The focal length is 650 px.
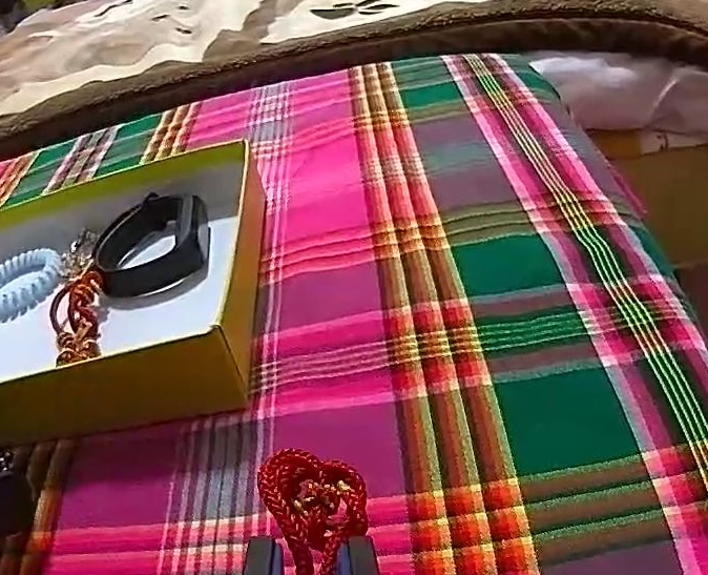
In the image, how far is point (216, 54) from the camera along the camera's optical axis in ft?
2.60

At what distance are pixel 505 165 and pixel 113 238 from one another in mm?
191

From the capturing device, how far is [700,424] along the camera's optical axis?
0.17 meters

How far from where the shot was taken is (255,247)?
26.4 cm

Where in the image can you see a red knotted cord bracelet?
[314, 520]

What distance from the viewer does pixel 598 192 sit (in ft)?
0.90

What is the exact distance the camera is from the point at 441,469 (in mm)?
177

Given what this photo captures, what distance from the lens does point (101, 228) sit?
12.80 inches

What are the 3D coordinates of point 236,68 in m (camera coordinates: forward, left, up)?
(0.595, 0.108, 0.214)

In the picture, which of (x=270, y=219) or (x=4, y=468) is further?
(x=270, y=219)

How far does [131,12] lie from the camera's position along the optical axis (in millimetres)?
1388

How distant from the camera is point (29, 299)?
0.29 m

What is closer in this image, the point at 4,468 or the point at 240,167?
the point at 4,468

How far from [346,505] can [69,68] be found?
1026mm

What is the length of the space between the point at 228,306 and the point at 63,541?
0.302ft

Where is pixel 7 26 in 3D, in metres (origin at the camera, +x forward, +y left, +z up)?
(2.271, 1.388, 1.149)

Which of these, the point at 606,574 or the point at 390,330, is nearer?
the point at 606,574

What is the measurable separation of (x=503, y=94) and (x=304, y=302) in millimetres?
208
